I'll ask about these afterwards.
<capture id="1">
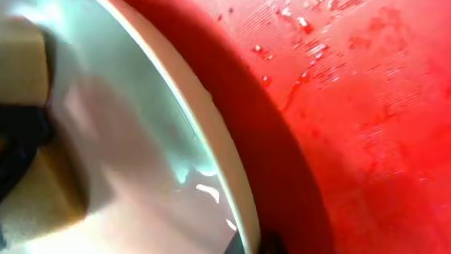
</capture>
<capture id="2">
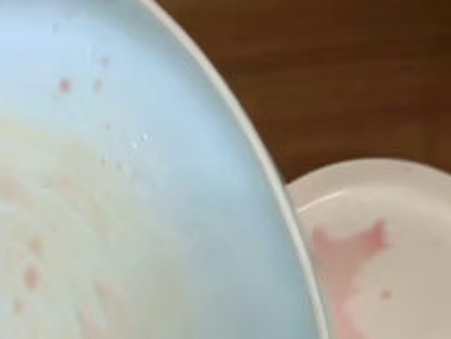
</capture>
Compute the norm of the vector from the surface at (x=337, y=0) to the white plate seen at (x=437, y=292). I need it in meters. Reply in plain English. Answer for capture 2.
As the crow flies, the surface at (x=337, y=0) to the white plate seen at (x=437, y=292) is 0.20 meters.

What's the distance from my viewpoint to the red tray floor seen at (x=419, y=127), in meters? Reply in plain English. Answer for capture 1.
The distance between the lens and the red tray floor seen at (x=419, y=127) is 0.06 meters.

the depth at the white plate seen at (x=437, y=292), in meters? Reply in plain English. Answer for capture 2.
By my estimate, the white plate seen at (x=437, y=292) is 0.31 meters from the camera.

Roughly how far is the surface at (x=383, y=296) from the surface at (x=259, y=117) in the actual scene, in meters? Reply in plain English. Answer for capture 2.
Going straight from the surface at (x=383, y=296) to the surface at (x=259, y=117) covers 0.13 meters.

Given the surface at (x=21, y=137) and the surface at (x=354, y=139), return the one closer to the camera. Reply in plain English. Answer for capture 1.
When the surface at (x=21, y=137) and the surface at (x=354, y=139) are compared by distance to the camera, the closer is the surface at (x=354, y=139).

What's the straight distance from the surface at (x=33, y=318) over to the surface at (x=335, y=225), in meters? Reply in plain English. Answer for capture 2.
The surface at (x=33, y=318) and the surface at (x=335, y=225) are 0.21 meters apart.

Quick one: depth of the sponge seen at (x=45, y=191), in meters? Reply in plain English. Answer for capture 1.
The range from the camera to the sponge seen at (x=45, y=191) is 0.14 meters.

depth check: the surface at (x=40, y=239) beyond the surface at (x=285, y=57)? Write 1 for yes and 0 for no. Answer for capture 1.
1

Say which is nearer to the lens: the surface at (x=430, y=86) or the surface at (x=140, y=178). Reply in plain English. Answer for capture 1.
Between the surface at (x=430, y=86) and the surface at (x=140, y=178), the one more in the foreground is the surface at (x=430, y=86).

